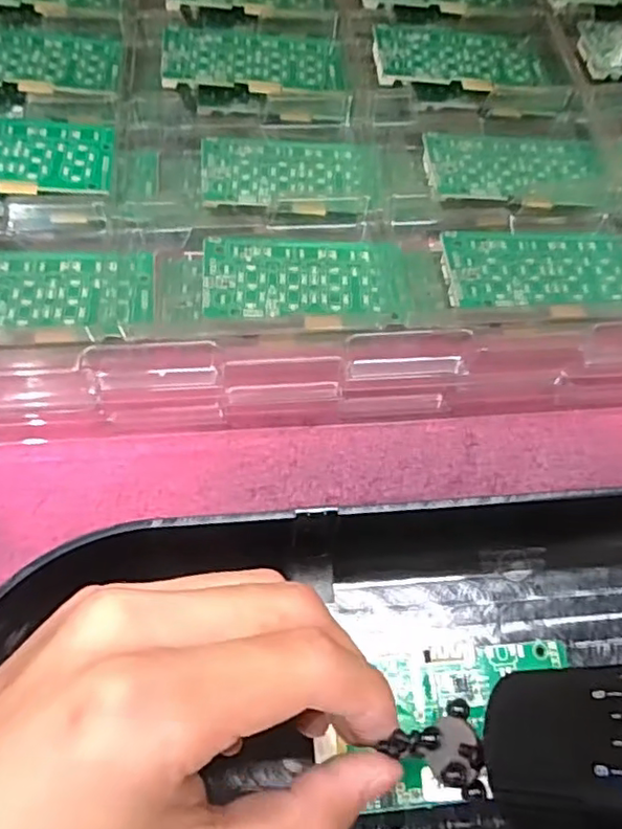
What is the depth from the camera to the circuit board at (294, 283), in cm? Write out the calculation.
Edges: (202, 286), (410, 287)
Physical span across the line of sight ~ 9.6 cm
Span in pixels = sqrt((410 - 202)**2 + (287 - 286)**2) = 208 px
Focal length ~ 630 px
Depth = focal length * physical span / span in pixels = 630 * 9.6 / 208 = 29.1 cm
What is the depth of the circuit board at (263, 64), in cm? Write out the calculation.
Edges: (160, 58), (341, 65)
Physical span across the line of sight ~ 9.8 cm
Span in pixels = sqrt((341 - 160)**2 + (65 - 58)**2) = 181 px
Depth = focal length * physical span / span in pixels = 630 * 9.8 / 181 = 34.1 cm
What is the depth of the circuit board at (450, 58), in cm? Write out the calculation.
Edges: (372, 53), (545, 65)
Physical span across the line of sight ~ 9.6 cm
Span in pixels = sqrt((545 - 372)**2 + (65 - 53)**2) = 173 px
Depth = focal length * physical span / span in pixels = 630 * 9.6 / 173 = 35.0 cm
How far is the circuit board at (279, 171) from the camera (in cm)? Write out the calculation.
Edges: (200, 172), (380, 181)
Physical span across the line of sight ~ 9.2 cm
Span in pixels = sqrt((380 - 200)**2 + (181 - 172)**2) = 180 px
Depth = focal length * physical span / span in pixels = 630 * 9.2 / 180 = 32.2 cm
